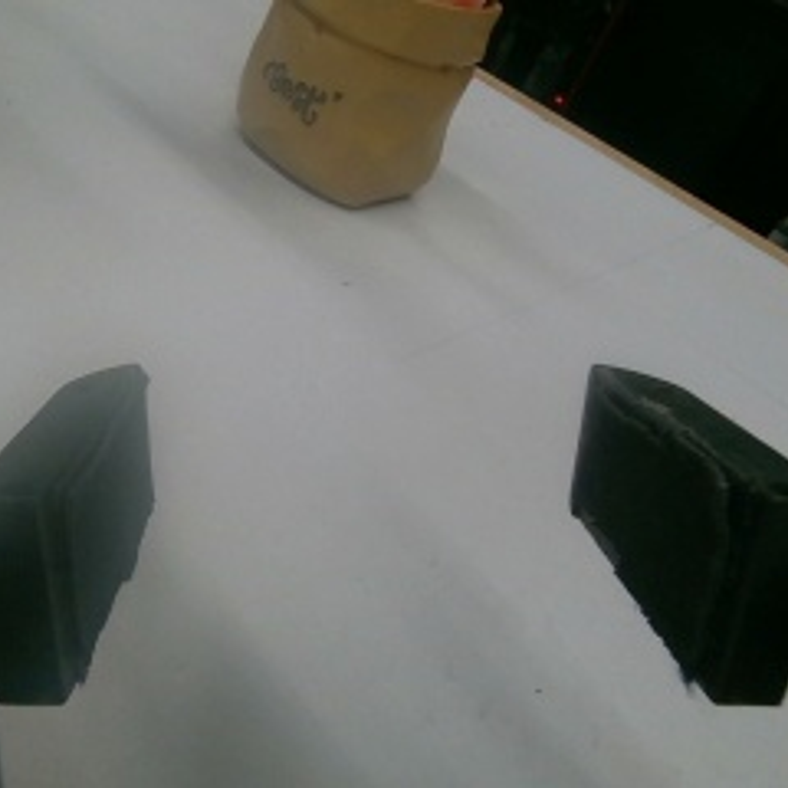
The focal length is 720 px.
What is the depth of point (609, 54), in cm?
175.9
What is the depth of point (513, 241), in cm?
29.7
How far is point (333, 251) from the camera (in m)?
0.25
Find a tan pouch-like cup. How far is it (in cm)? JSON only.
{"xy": [359, 64], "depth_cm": 24.0}
